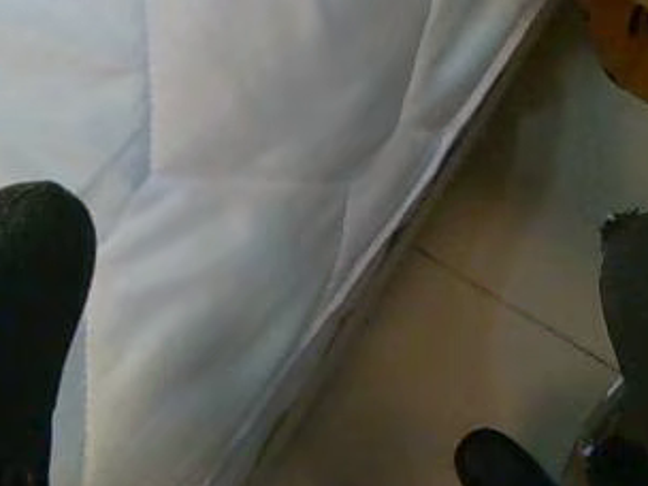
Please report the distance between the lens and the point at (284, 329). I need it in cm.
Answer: 32.1cm
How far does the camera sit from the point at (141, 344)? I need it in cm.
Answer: 26.3cm
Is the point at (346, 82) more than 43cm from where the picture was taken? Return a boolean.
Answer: False
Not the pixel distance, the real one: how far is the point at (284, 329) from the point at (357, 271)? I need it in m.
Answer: 0.054m
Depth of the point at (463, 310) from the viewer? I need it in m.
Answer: 0.882m
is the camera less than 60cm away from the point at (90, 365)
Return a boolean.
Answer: True
